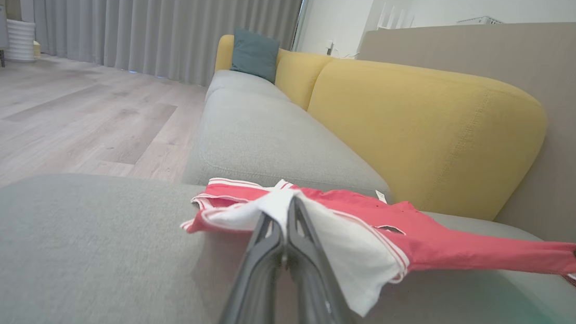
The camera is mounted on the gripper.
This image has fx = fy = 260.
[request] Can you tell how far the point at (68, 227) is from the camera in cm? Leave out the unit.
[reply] 25.5
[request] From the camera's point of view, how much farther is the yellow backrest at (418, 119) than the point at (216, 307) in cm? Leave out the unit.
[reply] 55.0
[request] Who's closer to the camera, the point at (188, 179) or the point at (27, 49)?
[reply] point at (188, 179)
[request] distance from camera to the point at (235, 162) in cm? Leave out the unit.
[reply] 59.8
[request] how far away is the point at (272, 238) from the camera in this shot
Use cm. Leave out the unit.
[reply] 7.8
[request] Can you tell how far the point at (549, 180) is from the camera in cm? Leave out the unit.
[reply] 67.1
